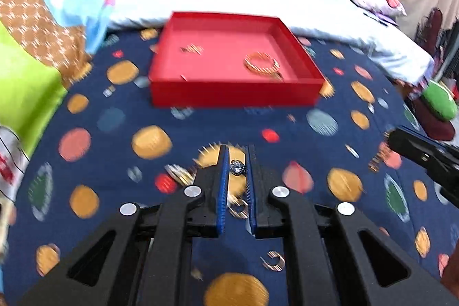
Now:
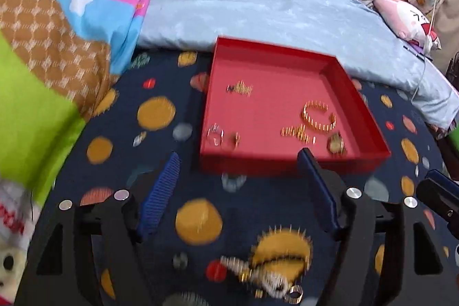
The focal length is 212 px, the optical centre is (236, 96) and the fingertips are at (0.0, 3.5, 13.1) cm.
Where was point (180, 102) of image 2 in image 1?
[141, 62]
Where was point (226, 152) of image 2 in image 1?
[174, 79]
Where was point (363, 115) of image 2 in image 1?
[301, 56]
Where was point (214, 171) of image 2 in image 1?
[166, 105]
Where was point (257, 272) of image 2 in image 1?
[196, 177]
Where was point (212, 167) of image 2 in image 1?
[163, 102]
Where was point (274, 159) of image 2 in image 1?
[216, 82]
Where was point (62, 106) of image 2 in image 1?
[48, 72]
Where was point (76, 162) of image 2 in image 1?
[59, 115]
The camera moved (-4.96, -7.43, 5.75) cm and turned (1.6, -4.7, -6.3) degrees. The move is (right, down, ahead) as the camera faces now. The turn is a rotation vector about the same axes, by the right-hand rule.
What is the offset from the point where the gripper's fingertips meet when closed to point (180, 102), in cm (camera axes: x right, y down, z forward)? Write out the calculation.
Match in image 1: (141, 62)
Lens distortion: too large to triangulate
Depth by eye ≈ 30.1 cm
Right of the camera ≈ -8.2 cm
Down from the camera ≈ 0.9 cm
From the fingertips = (right, down, depth) - fingertips = (-8.2, 0.9, 30.1) - (0.0, 3.5, 13.1) = (-8.2, -2.6, 17.0) cm
Would closing now pinch that exact spot? no
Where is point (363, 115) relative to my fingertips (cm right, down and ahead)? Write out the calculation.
Match in image 1: (301, 56)
Lens distortion: too large to triangulate
Depth by eye ≈ 28.9 cm
Right of the camera ≈ 19.9 cm
Down from the camera ≈ 3.1 cm
From the fingertips = (right, down, depth) - fingertips = (19.9, 3.1, 28.9) - (0.0, 3.5, 13.1) = (19.9, -0.4, 15.8) cm
Would closing now pinch that exact spot? no
